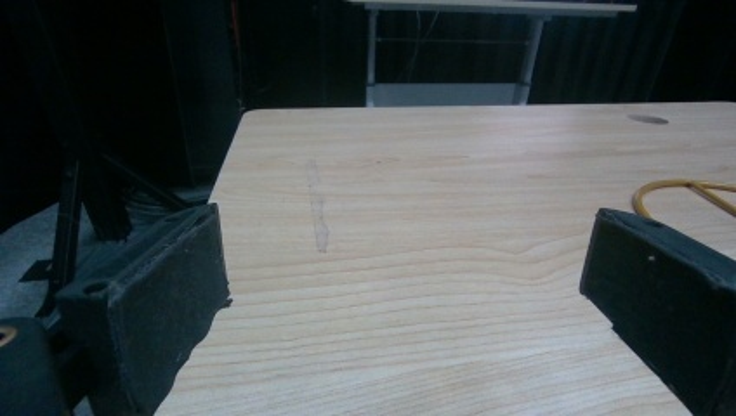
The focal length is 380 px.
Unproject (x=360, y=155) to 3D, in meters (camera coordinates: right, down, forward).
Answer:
(-0.008, -0.054, 0.377)

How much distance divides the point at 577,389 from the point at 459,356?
0.159 ft

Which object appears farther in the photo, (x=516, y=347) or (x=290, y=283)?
(x=290, y=283)

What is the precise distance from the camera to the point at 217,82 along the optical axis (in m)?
1.28

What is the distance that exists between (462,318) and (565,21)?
2454 millimetres

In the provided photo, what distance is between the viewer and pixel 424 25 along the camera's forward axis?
1.79 metres

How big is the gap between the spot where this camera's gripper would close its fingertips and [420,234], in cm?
14.3

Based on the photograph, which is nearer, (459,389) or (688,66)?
(459,389)

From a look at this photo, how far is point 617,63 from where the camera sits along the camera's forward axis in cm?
223.6

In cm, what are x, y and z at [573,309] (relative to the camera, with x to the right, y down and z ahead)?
(10.7, 5.2, 19.5)

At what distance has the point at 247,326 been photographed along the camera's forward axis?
0.18 metres

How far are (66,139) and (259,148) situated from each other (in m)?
1.04

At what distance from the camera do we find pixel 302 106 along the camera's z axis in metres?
1.77

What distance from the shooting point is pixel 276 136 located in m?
0.42

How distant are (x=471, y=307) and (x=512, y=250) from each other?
65 millimetres

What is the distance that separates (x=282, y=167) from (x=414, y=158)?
127mm

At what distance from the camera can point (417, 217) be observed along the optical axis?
0.27 meters

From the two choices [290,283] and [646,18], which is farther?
[646,18]

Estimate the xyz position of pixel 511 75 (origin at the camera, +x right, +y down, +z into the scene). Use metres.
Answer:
(0.769, -0.719, 2.021)

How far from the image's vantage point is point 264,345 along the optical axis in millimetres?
171

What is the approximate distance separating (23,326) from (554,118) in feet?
1.88

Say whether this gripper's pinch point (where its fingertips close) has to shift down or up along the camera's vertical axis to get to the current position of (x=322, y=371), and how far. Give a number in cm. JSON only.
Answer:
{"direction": "down", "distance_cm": 6.2}

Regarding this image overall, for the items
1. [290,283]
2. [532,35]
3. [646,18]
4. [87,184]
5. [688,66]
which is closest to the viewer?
[290,283]

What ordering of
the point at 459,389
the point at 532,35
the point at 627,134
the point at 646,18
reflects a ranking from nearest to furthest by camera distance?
the point at 459,389 → the point at 627,134 → the point at 532,35 → the point at 646,18

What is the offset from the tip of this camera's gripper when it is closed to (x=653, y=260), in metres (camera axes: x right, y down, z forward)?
(0.046, 0.003, -0.040)

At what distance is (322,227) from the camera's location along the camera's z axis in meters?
0.26

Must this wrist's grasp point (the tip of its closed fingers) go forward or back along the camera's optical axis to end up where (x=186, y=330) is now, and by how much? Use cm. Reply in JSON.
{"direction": "back", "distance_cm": 4.1}
